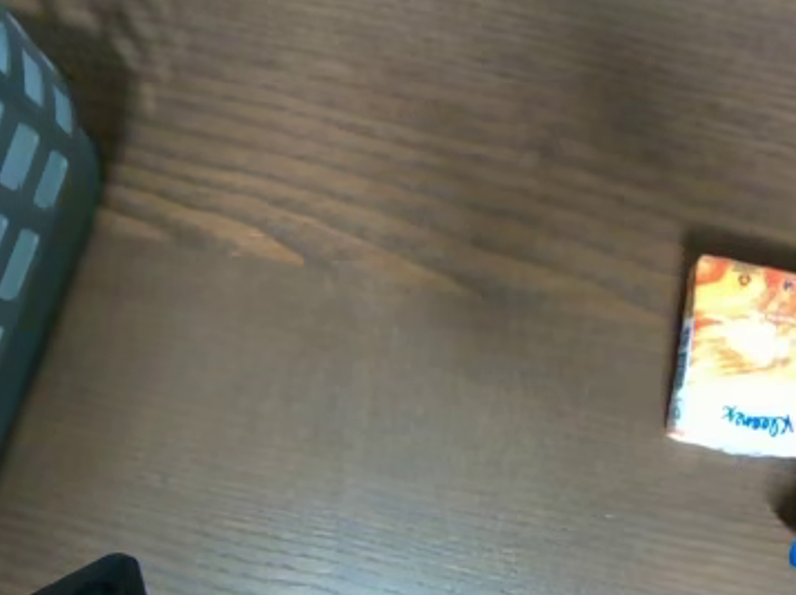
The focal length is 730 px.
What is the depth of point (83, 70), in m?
0.34
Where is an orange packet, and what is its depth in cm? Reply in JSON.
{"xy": [752, 337], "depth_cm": 28.6}
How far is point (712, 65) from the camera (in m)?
0.34
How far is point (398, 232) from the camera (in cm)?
32.6
